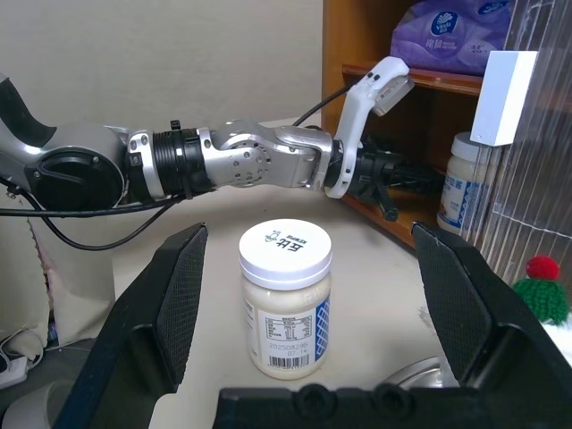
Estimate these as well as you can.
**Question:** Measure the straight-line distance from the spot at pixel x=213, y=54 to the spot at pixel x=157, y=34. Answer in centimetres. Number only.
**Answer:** 13.3

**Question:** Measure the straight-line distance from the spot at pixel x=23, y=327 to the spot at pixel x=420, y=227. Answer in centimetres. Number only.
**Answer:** 115.4

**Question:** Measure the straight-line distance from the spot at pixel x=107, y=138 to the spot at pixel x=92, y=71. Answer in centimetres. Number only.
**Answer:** 66.8

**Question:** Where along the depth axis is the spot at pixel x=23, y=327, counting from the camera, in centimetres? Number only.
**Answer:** 93.9

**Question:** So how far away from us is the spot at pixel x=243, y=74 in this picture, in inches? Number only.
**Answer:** 36.0

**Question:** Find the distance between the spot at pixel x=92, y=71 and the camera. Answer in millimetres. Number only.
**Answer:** 806

